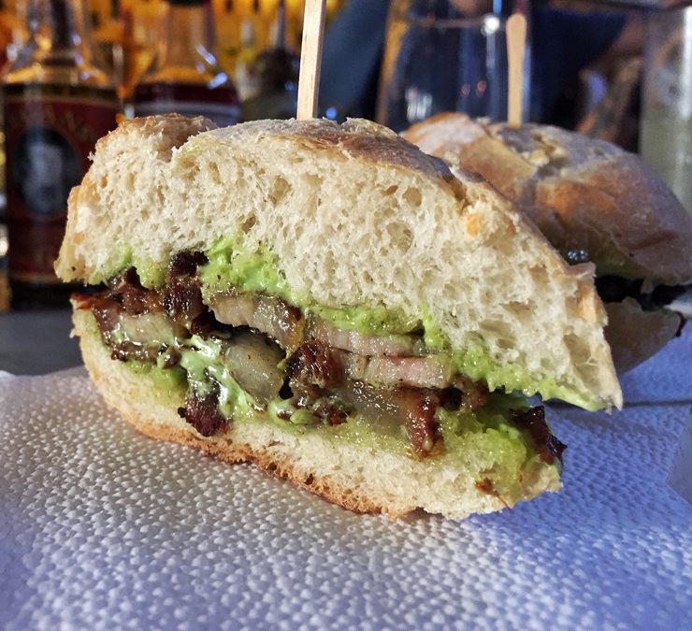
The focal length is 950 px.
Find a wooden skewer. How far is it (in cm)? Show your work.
Position in the image: (515, 68)
Endpoints: (513, 128), (516, 13)
Span in the image = sqrt((516 - 513)**2 + (128 - 13)**2) = 115 px
Actual span ~ 2.9 cm
Distance = focal length * actual span / span in the image = 950 * 2.9 / 115 = 24.0 cm
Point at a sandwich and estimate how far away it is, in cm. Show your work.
Position in the image: (332, 312)
Endpoints: (70, 214), (617, 406)
Span in the image = sqrt((617 - 70)**2 + (406 - 214)**2) = 580 px
Actual span ~ 10.6 cm
Distance = focal length * actual span / span in the image = 950 * 10.6 / 580 = 17.4 cm
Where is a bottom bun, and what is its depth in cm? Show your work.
Position in the image: (309, 449)
Endpoints: (96, 385), (556, 490)
Span in the image = sqrt((556 - 96)**2 + (490 - 385)**2) = 472 px
Actual span ~ 8.9 cm
Distance = focal length * actual span / span in the image = 950 * 8.9 / 472 = 17.9 cm
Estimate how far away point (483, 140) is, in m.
0.236
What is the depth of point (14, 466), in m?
0.179
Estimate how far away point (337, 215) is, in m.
0.167
